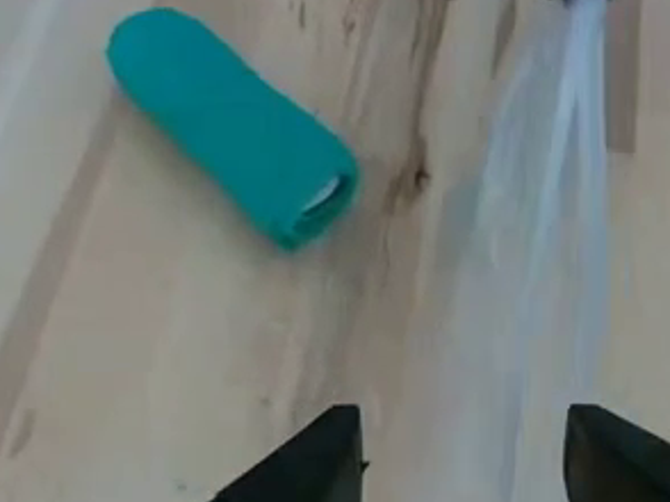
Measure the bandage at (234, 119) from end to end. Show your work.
Actual span ≈ 11.5 cm
Opposite edges: (132, 17), (335, 220)
Span in pixels = sqrt((335 - 132)^2 + (220 - 17)^2) = 287 px
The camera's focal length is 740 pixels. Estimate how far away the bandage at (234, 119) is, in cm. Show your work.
Distance from the camera = focal length * actual span / span in pixels = 740 * 11.5 / 287 = 29.7 cm
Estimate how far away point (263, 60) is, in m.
0.331
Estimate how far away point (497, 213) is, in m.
0.315
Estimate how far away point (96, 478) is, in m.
0.255
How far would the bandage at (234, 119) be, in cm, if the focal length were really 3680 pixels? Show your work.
Distance from the camera = focal length * actual span / span in pixels = 3680 * 11.5 / 287 = 147.5 cm
